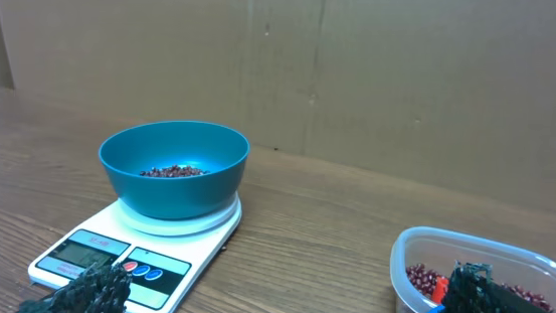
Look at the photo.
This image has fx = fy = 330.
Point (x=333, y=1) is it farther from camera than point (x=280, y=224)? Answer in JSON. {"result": true}
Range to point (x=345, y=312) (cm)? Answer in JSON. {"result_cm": 31.4}
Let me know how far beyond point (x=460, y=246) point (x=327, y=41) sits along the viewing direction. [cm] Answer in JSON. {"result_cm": 25.3}
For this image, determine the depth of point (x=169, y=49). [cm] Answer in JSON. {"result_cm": 69.0}
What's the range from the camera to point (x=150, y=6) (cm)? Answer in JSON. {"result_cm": 67.1}
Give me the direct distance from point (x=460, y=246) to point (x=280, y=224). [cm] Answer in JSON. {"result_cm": 21.7}
